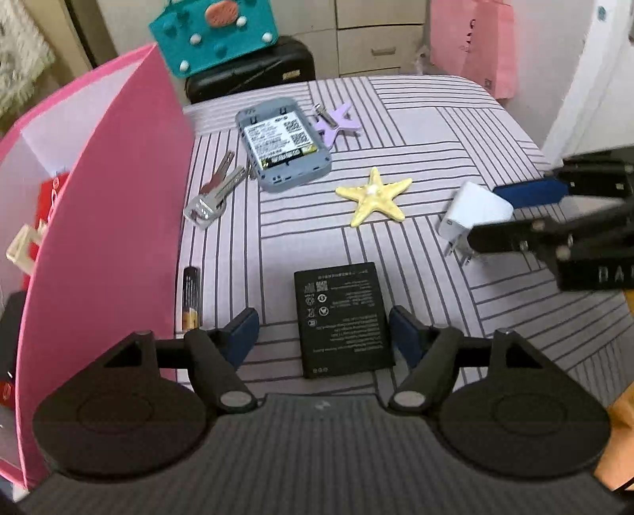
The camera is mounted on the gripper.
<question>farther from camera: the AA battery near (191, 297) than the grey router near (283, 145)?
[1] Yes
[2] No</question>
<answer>2</answer>
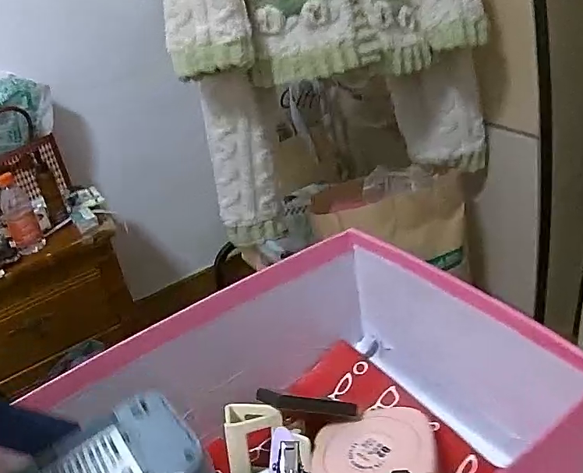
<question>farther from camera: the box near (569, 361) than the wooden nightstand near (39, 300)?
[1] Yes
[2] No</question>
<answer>2</answer>
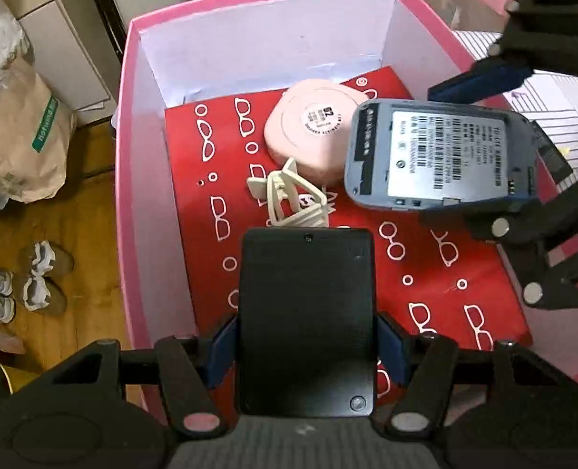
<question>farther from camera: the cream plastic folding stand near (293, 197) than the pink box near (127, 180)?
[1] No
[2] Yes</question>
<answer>2</answer>
